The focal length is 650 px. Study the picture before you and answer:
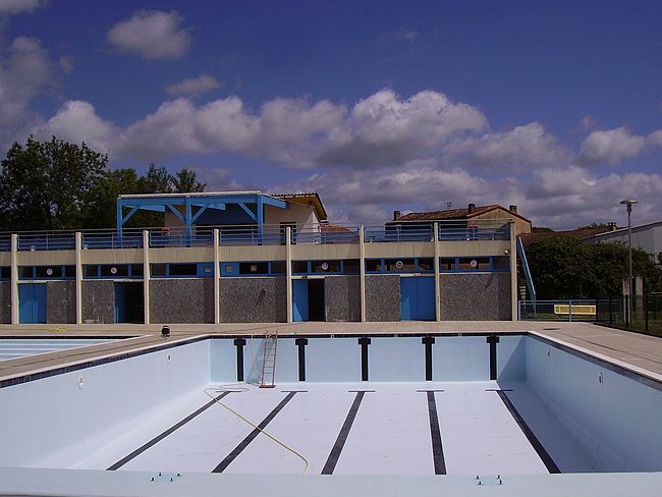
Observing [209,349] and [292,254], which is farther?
[292,254]

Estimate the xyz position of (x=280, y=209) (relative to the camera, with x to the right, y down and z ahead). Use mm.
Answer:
(-2457, -1908, 31757)

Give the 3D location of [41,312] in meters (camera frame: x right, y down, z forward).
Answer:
(-12.04, 2.66, 27.26)

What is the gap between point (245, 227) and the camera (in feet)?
94.6

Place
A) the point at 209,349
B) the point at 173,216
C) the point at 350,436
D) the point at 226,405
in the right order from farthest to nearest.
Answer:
the point at 173,216 > the point at 209,349 > the point at 226,405 > the point at 350,436

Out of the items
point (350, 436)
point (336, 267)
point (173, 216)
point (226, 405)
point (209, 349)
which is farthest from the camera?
point (173, 216)

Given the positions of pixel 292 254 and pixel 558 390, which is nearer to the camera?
pixel 558 390

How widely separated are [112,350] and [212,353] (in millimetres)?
4211

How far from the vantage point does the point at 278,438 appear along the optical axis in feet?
37.8

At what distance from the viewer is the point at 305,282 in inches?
1011

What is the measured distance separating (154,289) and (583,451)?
1962 cm

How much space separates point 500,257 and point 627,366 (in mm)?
15428

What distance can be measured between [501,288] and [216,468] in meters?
17.0

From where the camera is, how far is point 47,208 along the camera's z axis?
44244mm

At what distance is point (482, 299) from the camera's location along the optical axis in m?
24.6

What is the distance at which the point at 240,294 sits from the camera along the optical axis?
25.7 metres

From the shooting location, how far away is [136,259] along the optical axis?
87.2ft

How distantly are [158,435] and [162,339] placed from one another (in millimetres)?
4600

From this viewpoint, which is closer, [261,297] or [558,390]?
[558,390]

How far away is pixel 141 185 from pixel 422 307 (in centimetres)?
3736

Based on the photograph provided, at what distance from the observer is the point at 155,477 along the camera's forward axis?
464cm

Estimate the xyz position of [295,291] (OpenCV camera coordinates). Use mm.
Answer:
(-1387, 1723, 25671)

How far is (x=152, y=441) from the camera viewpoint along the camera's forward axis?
11713 mm
